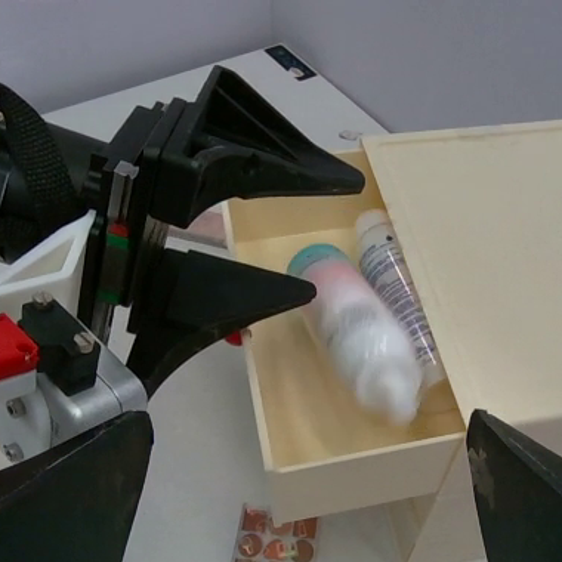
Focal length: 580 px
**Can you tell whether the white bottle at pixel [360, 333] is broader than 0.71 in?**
yep

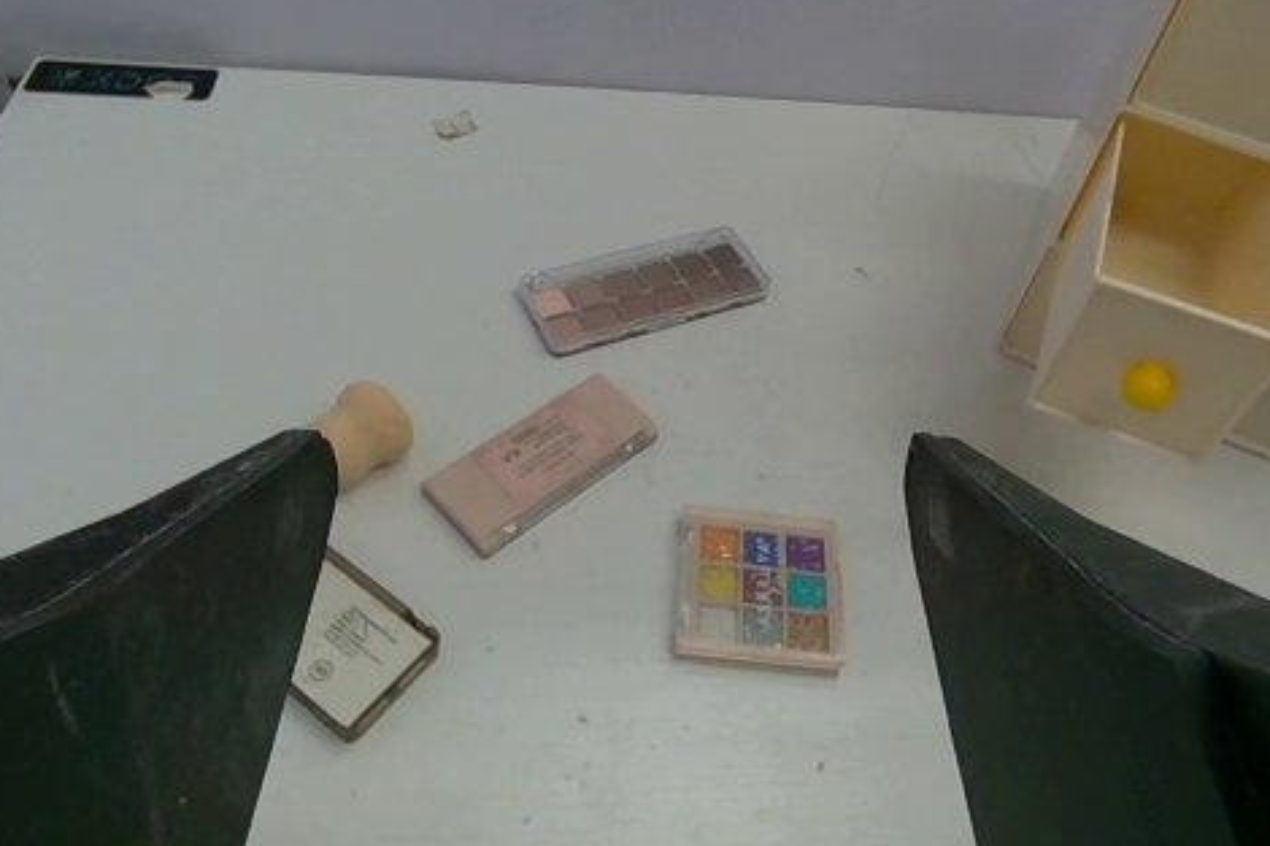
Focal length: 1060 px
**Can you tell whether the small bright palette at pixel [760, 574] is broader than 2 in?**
yep

